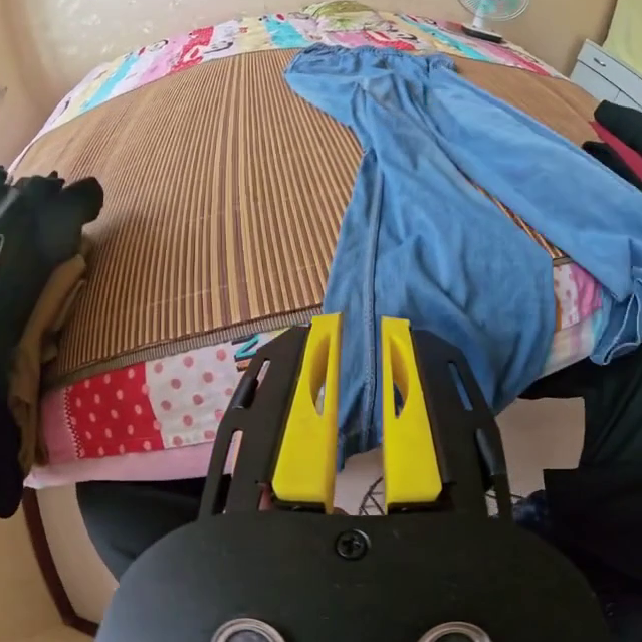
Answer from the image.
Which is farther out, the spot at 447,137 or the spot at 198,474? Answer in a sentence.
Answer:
The more distant is the spot at 447,137.
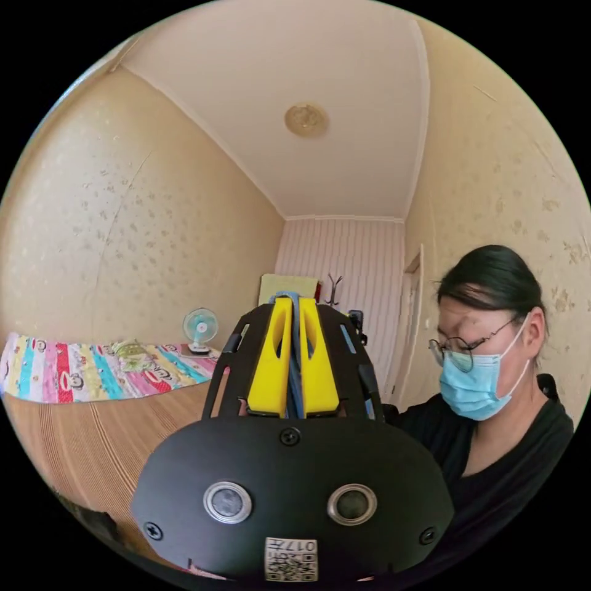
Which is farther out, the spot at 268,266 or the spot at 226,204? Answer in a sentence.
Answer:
The more distant is the spot at 268,266.
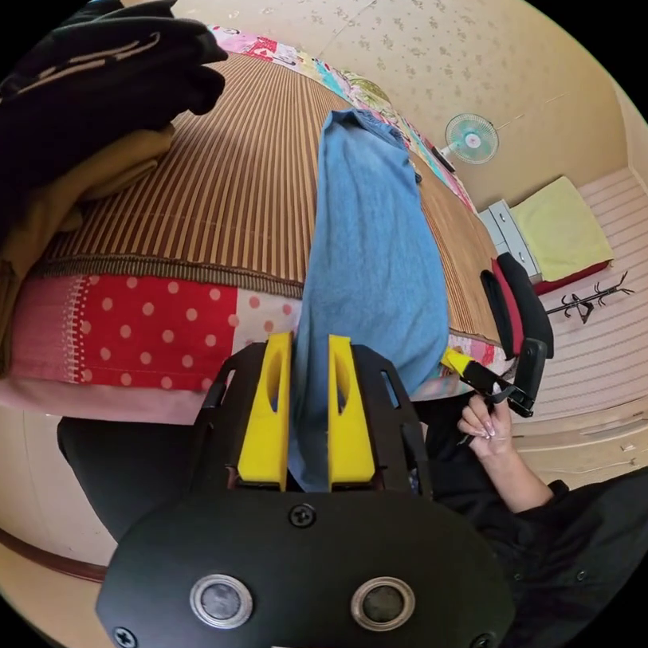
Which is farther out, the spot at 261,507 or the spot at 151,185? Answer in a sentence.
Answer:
The more distant is the spot at 151,185.
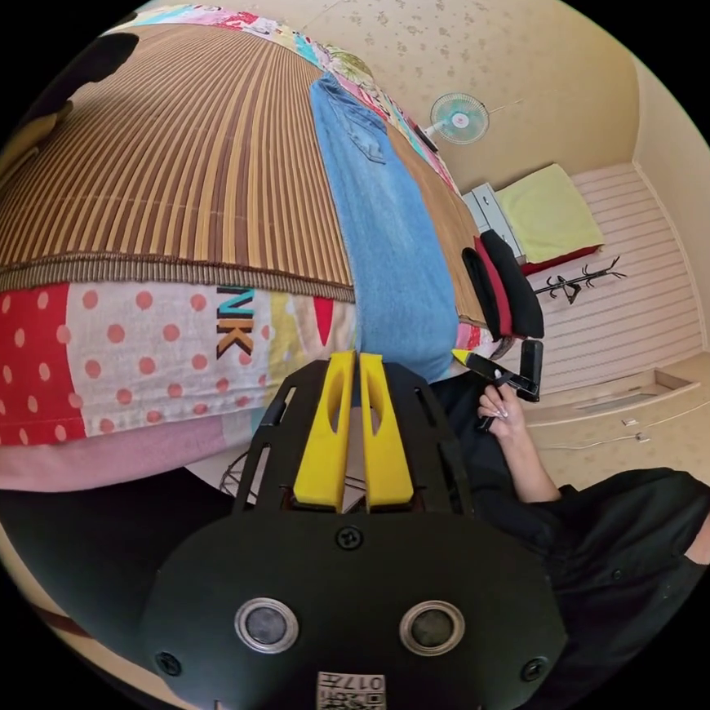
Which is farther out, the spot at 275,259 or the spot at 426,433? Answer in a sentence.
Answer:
The more distant is the spot at 275,259.
